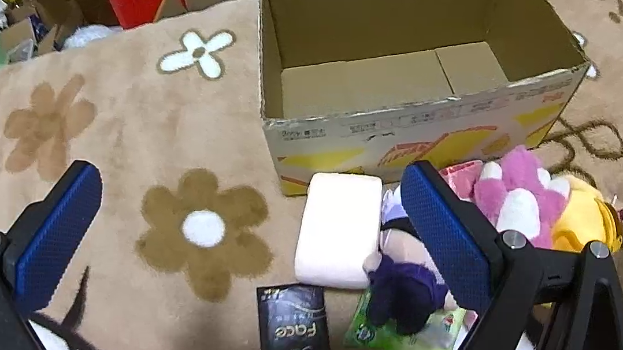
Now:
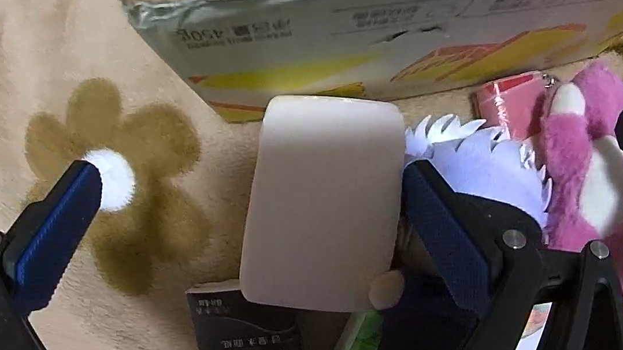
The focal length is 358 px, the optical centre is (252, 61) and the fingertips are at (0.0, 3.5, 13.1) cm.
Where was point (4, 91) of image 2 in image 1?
[124, 169]
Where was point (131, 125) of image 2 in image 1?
[224, 196]
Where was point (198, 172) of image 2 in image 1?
[266, 223]
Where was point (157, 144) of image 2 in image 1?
[241, 207]
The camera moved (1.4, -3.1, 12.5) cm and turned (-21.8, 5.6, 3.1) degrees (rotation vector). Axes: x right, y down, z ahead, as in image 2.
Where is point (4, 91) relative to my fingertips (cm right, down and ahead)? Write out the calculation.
Match in image 1: (124, 169)
Lens distortion: too large to triangulate
Estimated depth ≈ 19.4 cm
Right of the camera ≈ -16.4 cm
Down from the camera ≈ 2.0 cm
Offset = (right, down, depth) - fingertips = (-16.4, 2.0, 19.4) - (0.0, 3.5, 13.1) = (-16.4, -1.5, 6.3) cm
Is that point where the fingertips would close? no
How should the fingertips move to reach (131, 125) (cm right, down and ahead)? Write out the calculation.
Match in image 1: (224, 196)
Lens distortion: too large to triangulate
Estimated depth ≈ 17.7 cm
Right of the camera ≈ -6.3 cm
Down from the camera ≈ 3.3 cm
Offset = (right, down, depth) - fingertips = (-6.3, 3.3, 17.7) - (0.0, 3.5, 13.1) = (-6.3, -0.2, 4.6) cm
Is that point where the fingertips would close? no
